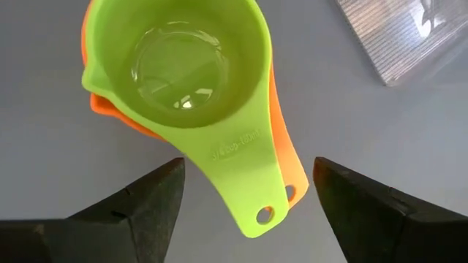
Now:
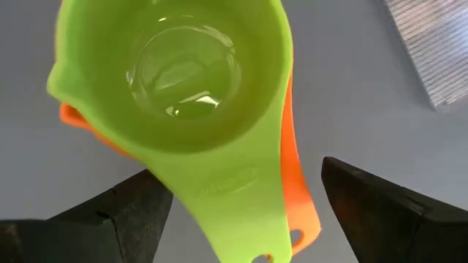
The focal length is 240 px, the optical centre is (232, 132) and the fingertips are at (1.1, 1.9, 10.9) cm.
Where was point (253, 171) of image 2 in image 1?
[251, 135]
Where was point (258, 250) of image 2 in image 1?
[261, 203]
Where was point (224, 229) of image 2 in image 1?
[232, 184]
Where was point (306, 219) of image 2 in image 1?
[296, 176]
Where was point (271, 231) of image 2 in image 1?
[270, 185]
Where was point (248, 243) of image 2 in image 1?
[253, 197]
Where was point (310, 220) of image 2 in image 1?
[299, 177]
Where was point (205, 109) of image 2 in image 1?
[200, 99]
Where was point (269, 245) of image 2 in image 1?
[270, 197]
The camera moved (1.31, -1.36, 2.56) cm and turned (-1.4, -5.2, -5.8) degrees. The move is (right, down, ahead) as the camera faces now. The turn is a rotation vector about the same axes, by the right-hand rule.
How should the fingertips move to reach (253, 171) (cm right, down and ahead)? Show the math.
Same point in image 1: (251, 135)
Lens distortion: small
With the camera's turn undone = (251, 135) rotated by (1.4, 5.2, 5.8) degrees = (273, 132)
Disparity in y = 132 - 171 = -39 px
Pixels from centre = 132 - 132 = 0 px
Depth = (focal length * move down - pixels from centre * move ahead) / disparity = (240 * (-1.36) - 0 * 2.56) / (-39) = (-326.4 - 0) / (-39) = -326.4 / (-39) = 8.4 cm
Right of the camera = (x - centre x) * depth / focal length = (253 - 232) * 8.4 / 240 = 0.7 cm
Down from the camera = (y - centre y) * depth / focal length = (171 - 132) * 8.4 / 240 = 1.4 cm
Offset = (right, down, depth) - fingertips = (0.7, 1.4, 8.4) - (1.1, 1.9, 10.9) = (-0.4, -0.5, -2.5) cm
Between the fingers? maybe
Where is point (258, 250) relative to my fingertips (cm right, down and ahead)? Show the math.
Same point in image 1: (261, 203)
Lens distortion: small
With the camera's turn undone = (261, 203) rotated by (1.4, 5.2, 5.8) degrees = (276, 201)
Disparity in y = 201 - 250 = -49 px
Pixels from centre = 201 - 132 = 69 px
Depth = (focal length * move down - pixels from centre * move ahead) / disparity = (240 * (-1.36) - 69 * 2.56) / (-49) = (-326.4 - 176.64) / (-49) = -503.04 / (-49) = 10.3 cm
Right of the camera = (x - centre x) * depth / focal length = (258 - 232) * 10.3 / 240 = 1.1 cm
Down from the camera = (y - centre y) * depth / focal length = (250 - 132) * 10.3 / 240 = 5.1 cm
Offset = (right, down, depth) - fingertips = (1.1, 5.1, 10.3) - (1.1, 1.9, 10.9) = (0.0, 3.2, -0.6) cm
Between the fingers? no
